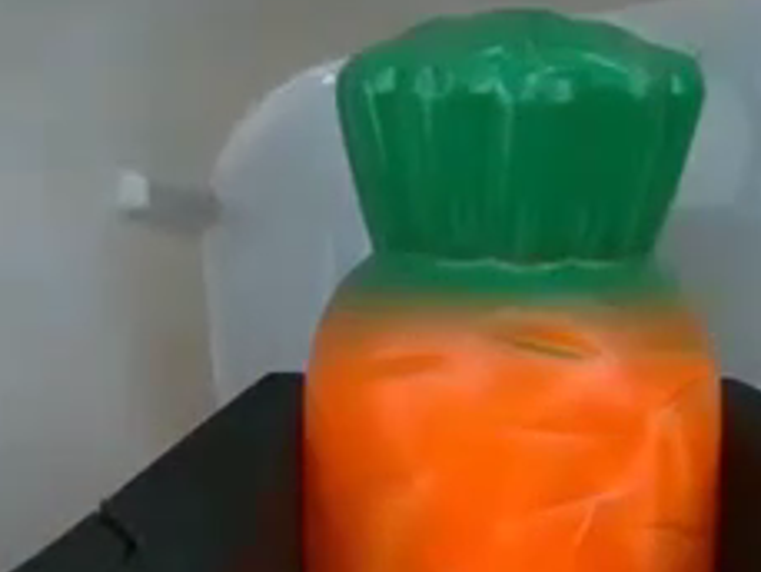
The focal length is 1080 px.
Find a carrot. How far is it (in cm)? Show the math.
Location: (516, 377)
Opposite edges: (307, 425), (716, 425)
Apparent span = 716 - 307 = 409 px
Real span ~ 3.4 cm
Depth = focal length * real span / apparent span = 1080 * 3.4 / 409 = 9.0 cm
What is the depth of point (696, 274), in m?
0.125
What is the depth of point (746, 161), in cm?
12.4
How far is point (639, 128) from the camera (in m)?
0.087
